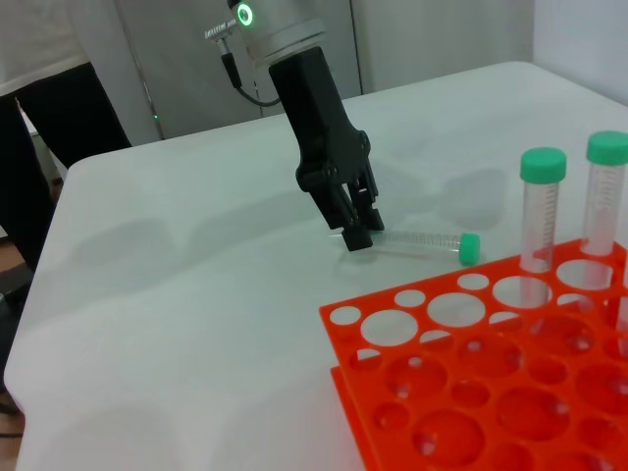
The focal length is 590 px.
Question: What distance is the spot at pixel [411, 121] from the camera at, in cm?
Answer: ~69.4 centimeters

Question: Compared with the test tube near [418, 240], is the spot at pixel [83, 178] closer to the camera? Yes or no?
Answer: No

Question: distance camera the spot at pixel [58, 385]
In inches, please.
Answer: ~15.5 inches

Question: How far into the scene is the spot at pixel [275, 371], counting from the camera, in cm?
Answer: ~38.0 centimeters

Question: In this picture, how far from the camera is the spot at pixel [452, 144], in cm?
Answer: ~62.7 centimeters

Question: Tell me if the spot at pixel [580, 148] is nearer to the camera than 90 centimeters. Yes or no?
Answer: Yes

